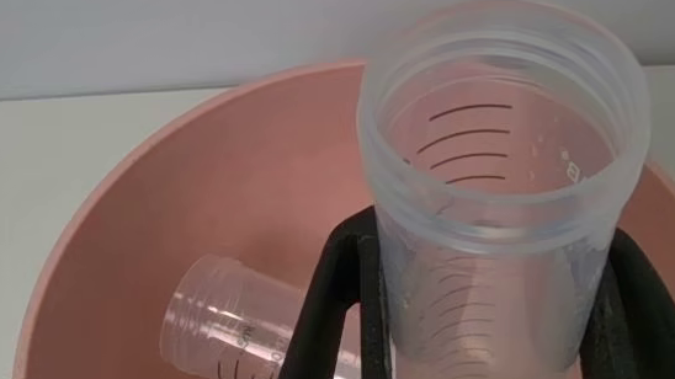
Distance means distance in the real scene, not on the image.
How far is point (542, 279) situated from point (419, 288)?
1.6 centimetres

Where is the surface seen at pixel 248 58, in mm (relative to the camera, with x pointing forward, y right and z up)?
(295, -31, 46)

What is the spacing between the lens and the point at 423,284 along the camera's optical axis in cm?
10.0

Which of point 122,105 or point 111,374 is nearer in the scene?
point 111,374

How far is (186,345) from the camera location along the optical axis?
0.19 meters

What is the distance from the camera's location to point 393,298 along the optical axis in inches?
4.31

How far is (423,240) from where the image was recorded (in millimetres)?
94

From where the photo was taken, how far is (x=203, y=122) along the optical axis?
20.0 centimetres

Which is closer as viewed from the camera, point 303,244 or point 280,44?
point 303,244

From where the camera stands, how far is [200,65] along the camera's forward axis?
0.30 metres

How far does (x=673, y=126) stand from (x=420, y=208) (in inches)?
8.58

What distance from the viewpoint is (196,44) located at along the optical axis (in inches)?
11.38

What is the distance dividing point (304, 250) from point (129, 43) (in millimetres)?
108

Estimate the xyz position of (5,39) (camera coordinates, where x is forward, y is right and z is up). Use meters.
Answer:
(0.287, -0.112, 0.050)

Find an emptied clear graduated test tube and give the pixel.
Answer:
(497, 233)

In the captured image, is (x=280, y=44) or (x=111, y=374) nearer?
(x=111, y=374)

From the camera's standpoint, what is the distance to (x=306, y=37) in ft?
0.94

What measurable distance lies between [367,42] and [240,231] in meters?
0.10
